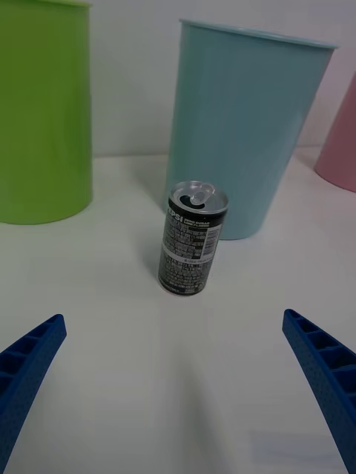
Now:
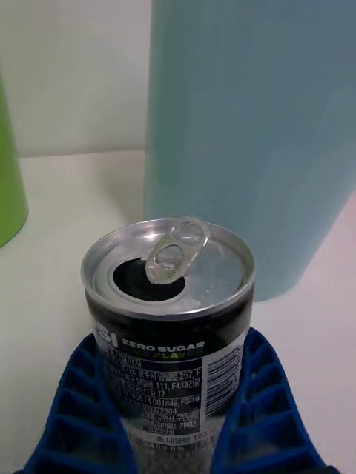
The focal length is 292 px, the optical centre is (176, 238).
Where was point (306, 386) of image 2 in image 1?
[254, 275]
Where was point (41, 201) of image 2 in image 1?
[98, 186]
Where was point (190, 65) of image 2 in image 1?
[195, 114]
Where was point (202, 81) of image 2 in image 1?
[201, 121]
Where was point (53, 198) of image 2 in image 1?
[105, 184]
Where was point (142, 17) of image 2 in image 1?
[162, 69]
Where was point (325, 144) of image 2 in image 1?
[258, 150]
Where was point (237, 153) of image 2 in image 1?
[218, 154]
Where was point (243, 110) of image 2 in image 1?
[219, 135]
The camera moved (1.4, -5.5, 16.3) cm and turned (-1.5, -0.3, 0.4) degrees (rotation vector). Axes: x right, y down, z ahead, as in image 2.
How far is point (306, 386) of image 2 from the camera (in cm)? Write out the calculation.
Match in image 1: (254, 275)
Lens distortion: small
Without the rotation = (254, 275) rotated by (1.5, 0.3, -0.4) degrees = (256, 267)
Disparity in y = 267 - 386 = -119 px
Pixels from centre = 267 - 238 = 29 px
Depth = (focal length · move down - pixels from centre · move ahead) / disparity = (292 · (-5.5) - 29 · 16.3) / (-119) = (-1606 - 472.7) / (-119) = -2078.7 / (-119) = 17.5 cm
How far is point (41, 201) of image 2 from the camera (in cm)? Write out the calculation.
Match in image 1: (98, 186)
Lens distortion: small
Without the rotation = (98, 186) rotated by (1.5, 0.3, -0.4) degrees = (99, 179)
Disparity in x = 99 - 41 = 58 px
Pixels from centre = 99 - 176 = -77 px
Depth = (focal length · move right - pixels from centre · move ahead) / disparity = (292 · 1.4 - (-77) · 16.3) / 58 = (408.8 - (-1255.1)) / 58 = 1663.9 / 58 = 28.7 cm
